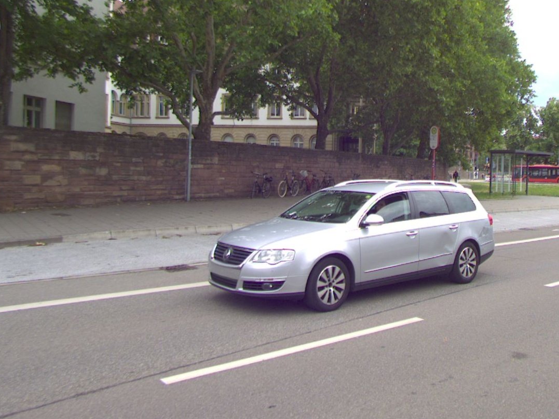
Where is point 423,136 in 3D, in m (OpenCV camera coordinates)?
(12.74, -6.19, 44.21)

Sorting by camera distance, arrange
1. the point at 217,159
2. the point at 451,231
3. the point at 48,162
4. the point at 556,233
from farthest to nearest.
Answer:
the point at 217,159, the point at 48,162, the point at 556,233, the point at 451,231

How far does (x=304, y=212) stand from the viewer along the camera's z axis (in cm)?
760

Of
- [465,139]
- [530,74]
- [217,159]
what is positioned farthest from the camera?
[465,139]

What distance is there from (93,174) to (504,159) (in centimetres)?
2153

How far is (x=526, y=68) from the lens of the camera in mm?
37479

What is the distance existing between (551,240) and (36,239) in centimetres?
1178

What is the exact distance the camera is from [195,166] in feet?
63.6

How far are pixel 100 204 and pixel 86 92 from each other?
1393 cm

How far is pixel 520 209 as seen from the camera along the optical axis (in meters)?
21.3

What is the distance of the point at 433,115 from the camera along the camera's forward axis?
3149 cm

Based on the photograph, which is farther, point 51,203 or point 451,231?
point 51,203

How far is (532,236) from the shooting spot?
13.5 metres

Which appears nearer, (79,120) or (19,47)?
(19,47)

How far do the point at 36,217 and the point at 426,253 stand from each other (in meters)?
10.3

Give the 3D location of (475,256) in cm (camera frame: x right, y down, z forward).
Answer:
(301, 70, 772)

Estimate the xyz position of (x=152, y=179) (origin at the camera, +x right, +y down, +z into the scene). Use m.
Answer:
(-4.29, -1.03, 18.01)

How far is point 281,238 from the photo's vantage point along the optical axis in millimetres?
6027

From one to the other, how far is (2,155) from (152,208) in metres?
4.15

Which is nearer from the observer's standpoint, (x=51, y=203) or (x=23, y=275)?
(x=23, y=275)

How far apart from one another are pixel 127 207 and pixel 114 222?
11.2 feet

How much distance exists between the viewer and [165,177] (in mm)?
18408

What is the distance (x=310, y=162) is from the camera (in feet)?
82.2
